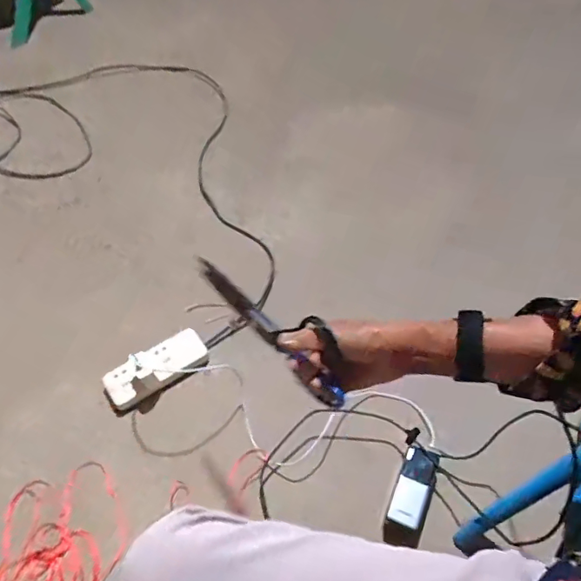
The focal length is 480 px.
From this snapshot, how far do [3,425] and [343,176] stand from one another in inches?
34.24

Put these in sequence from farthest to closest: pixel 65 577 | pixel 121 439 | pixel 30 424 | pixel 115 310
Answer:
pixel 115 310
pixel 30 424
pixel 121 439
pixel 65 577

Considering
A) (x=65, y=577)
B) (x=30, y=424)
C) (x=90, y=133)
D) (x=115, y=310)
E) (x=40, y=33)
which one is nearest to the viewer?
(x=65, y=577)

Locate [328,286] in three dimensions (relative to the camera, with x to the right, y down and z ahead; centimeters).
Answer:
(10.1, -0.9, 127.4)

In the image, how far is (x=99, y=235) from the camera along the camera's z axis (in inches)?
47.52

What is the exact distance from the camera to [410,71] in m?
0.720

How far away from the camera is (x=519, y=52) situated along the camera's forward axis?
1.988 ft

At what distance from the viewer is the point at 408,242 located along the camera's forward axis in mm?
1117

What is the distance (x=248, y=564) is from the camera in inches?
12.43

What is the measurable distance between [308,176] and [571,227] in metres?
0.554

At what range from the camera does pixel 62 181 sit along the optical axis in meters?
1.420

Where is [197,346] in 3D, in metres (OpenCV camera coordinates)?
(-0.185, 0.113, 0.967)

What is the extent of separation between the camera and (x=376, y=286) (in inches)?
49.04

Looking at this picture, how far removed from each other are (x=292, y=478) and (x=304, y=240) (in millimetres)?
584

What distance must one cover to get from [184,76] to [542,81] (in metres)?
1.138

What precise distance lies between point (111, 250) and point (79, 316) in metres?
0.174

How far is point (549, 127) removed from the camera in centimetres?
80.5

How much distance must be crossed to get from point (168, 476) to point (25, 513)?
23.9cm

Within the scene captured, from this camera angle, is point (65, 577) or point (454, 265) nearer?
point (65, 577)

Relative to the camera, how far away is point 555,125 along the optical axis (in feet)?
2.635

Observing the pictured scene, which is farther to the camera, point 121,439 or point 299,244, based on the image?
point 299,244

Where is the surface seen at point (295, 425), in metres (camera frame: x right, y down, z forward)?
(0.009, 0.239, 0.840)

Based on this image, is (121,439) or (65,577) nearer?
(65,577)
